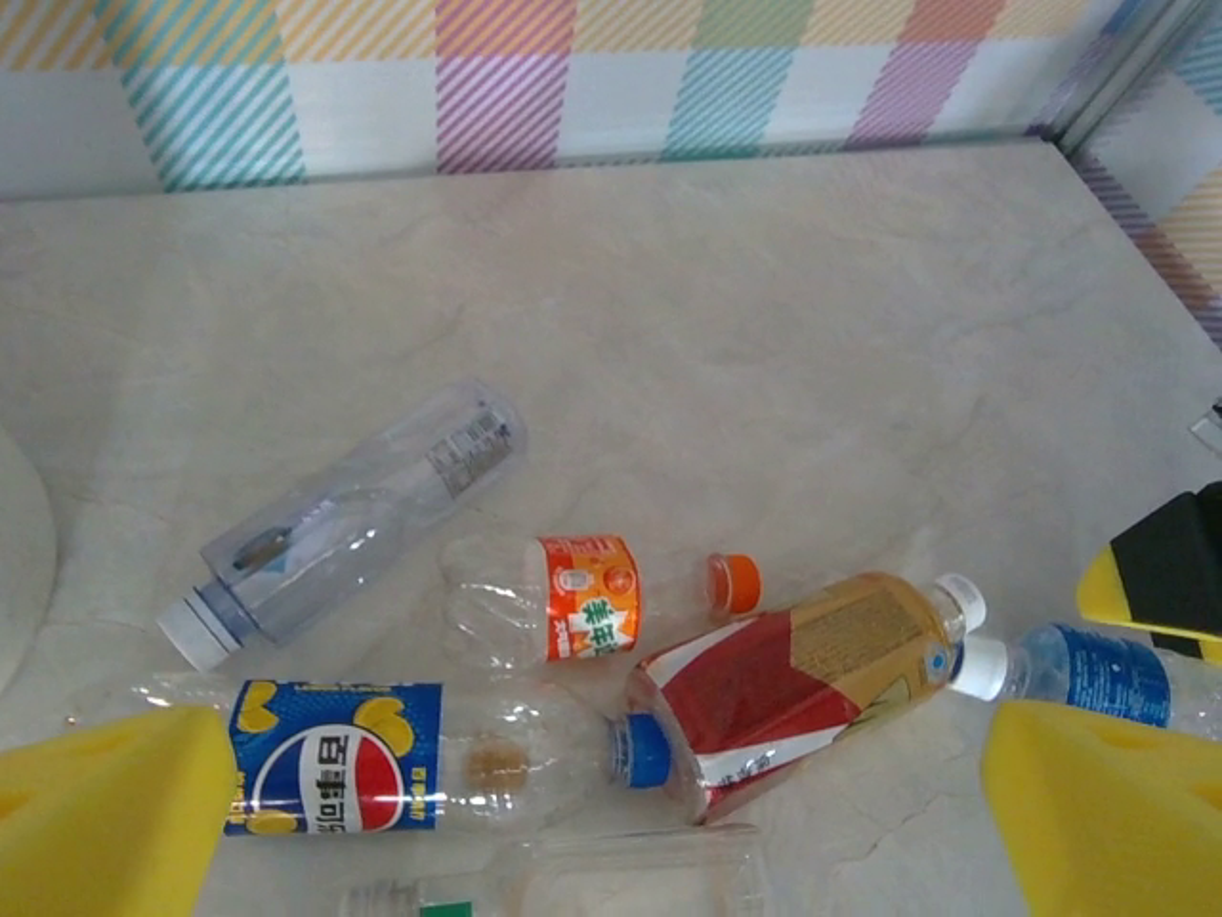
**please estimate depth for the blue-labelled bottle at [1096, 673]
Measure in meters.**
0.349 meters.

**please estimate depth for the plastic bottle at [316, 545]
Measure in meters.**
0.329 meters.

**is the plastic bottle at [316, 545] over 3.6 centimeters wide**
Yes.

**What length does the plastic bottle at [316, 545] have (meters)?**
0.179 meters.

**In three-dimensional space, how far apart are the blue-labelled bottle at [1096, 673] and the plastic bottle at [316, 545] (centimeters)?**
36.5 centimeters.

